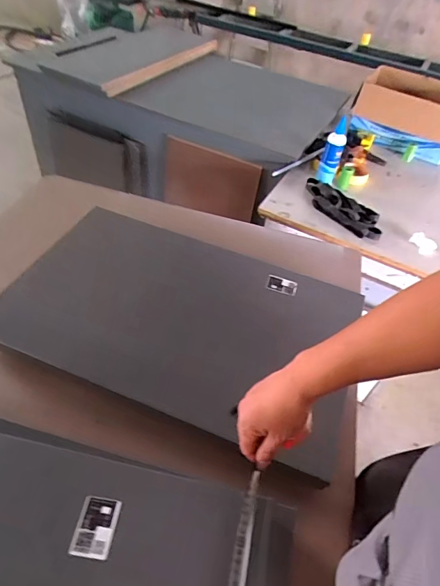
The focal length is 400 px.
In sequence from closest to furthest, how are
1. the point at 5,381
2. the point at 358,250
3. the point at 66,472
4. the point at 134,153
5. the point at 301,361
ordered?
the point at 301,361
the point at 66,472
the point at 5,381
the point at 358,250
the point at 134,153

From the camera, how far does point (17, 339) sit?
0.686 meters

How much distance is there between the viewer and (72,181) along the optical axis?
107.0cm

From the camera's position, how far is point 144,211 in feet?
3.592

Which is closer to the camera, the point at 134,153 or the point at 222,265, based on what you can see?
the point at 222,265

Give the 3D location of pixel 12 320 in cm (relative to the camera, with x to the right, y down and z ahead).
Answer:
(-36.4, 4.8, 69.4)

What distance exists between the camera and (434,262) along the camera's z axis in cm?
105.2

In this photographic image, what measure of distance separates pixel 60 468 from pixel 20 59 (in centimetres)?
148.4

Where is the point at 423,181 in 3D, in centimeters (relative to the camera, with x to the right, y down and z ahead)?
(70.2, -38.5, 136.8)

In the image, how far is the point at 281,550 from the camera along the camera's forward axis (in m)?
0.508

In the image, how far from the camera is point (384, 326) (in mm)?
409

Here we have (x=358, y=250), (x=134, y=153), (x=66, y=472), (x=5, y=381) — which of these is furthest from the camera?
(x=134, y=153)

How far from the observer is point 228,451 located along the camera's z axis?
672mm

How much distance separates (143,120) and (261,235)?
63.0 cm

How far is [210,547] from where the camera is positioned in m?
0.530

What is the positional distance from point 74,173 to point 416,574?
1692 mm

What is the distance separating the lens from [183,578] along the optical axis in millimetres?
501

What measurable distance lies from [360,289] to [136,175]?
93.9cm

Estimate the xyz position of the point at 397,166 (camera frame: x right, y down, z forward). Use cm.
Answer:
(60.3, -42.8, 134.4)

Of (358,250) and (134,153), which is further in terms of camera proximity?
(134,153)

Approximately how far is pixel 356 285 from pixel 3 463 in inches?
38.36

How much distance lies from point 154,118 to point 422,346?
1194 millimetres

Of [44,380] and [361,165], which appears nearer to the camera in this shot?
[44,380]
